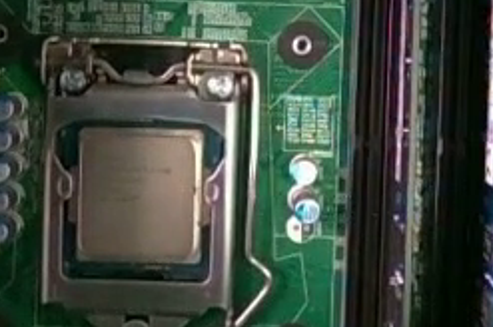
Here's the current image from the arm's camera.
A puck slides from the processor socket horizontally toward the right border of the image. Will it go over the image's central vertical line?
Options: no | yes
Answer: yes
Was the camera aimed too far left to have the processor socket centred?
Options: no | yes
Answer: no
